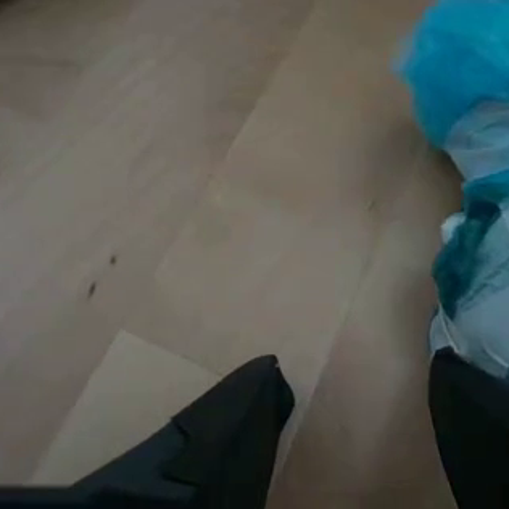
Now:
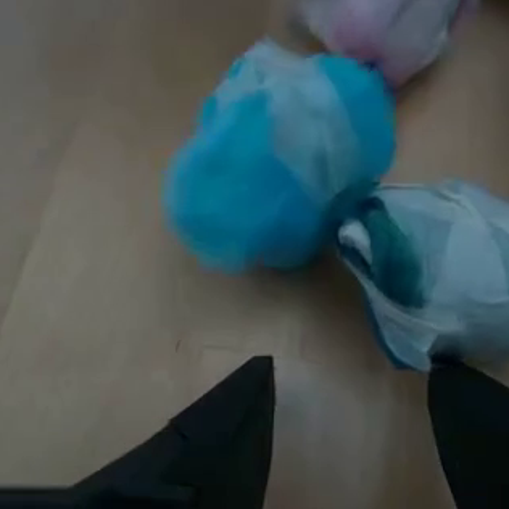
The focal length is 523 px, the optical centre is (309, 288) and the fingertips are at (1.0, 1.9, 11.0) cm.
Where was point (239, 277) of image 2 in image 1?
[431, 155]
